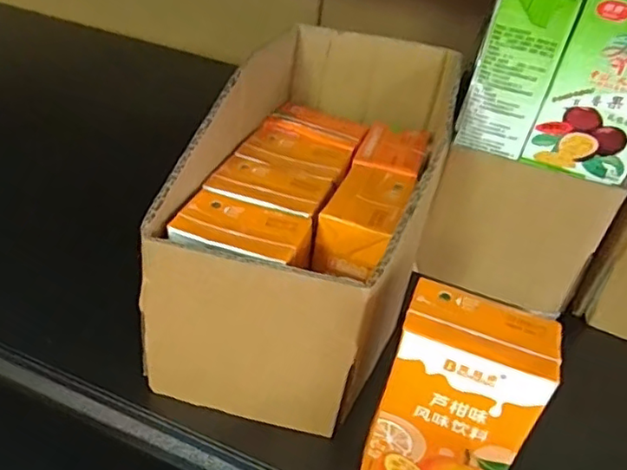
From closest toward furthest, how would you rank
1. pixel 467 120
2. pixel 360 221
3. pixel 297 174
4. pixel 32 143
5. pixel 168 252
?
pixel 168 252
pixel 360 221
pixel 297 174
pixel 467 120
pixel 32 143

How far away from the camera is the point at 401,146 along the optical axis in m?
0.38

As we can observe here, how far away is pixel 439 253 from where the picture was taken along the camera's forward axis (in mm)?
439

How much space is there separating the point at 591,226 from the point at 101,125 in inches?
29.25

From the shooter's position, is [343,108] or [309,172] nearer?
[309,172]

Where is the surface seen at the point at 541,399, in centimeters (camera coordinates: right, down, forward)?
(9.2, 6.7, 24.0)

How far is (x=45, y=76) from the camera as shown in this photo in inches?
32.38

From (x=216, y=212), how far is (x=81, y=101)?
0.67m

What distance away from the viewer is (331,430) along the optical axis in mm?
318

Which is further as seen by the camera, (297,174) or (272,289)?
(297,174)

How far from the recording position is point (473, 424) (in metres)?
0.26

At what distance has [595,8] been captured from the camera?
0.33 meters

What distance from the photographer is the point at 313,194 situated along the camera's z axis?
0.32m

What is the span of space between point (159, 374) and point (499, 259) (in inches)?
9.76

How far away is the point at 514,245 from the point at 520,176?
53 millimetres

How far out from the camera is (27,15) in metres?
0.75

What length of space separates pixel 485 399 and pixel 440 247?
0.20m

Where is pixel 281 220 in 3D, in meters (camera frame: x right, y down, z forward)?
(-0.017, -0.007, 0.300)

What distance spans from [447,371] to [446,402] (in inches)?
0.69

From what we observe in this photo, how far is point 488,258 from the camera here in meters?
0.42

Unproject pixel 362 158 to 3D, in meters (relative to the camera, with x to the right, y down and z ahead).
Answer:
(0.030, -0.048, 0.366)

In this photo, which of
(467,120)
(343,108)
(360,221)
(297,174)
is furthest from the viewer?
(343,108)

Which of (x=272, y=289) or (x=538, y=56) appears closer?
(x=272, y=289)
